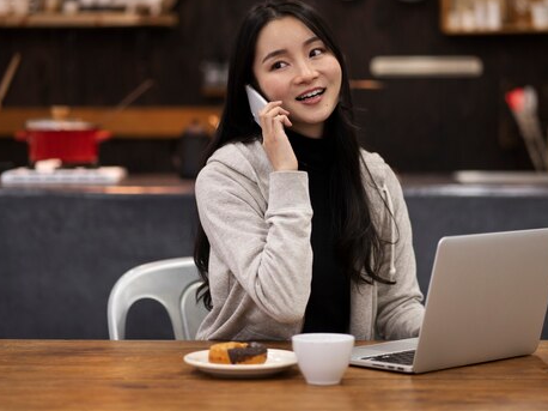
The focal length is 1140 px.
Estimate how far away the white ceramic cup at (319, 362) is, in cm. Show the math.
Opposite edges: (291, 345), (354, 345)
Actual span ≈ 8.5 cm
Span in the image = 354 − 291 = 63 px
Distance = focal length × actual span / span in the image = 1140 × 8.5 / 63 = 153.8 cm
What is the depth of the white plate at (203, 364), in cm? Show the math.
Opposite edges: (184, 363), (296, 361)
Actual span ≈ 15.7 cm
Span in the image = √((296 − 184)² + (363 − 361)²) = 112 px
Distance = focal length × actual span / span in the image = 1140 × 15.7 / 112 = 159.8 cm
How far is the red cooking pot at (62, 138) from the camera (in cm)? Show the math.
Opposite edges: (15, 134), (110, 136)
Actual span ≈ 35.7 cm
Span in the image = √((110 − 15)² + (136 − 134)²) = 95 px
Distance = focal length × actual span / span in the image = 1140 × 35.7 / 95 = 428.4 cm
